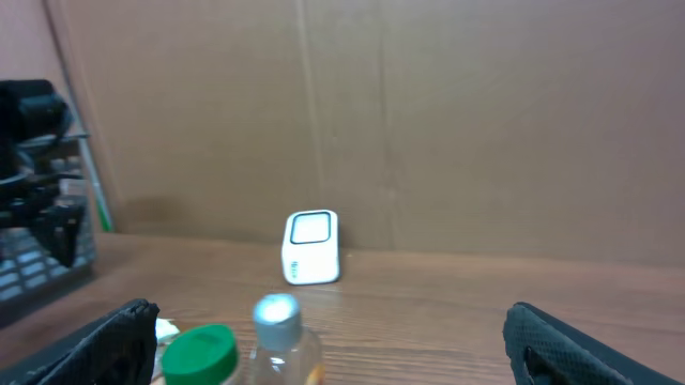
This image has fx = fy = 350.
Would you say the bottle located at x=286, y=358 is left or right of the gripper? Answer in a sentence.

The bottle located at x=286, y=358 is positioned to the gripper's left.

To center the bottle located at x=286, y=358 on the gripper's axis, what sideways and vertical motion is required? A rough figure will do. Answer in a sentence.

The in-plane displacement from the gripper axis to the bottle located at x=286, y=358 amounts to 0.04 metres to the left and 0.12 metres down.

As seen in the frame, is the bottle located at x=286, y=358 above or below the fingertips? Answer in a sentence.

The bottle located at x=286, y=358 appears below the fingertips in the frame.

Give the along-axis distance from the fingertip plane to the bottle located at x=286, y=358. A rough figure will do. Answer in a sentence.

The approach depth from the fingertips to the bottle located at x=286, y=358 is about 0.09 metres.

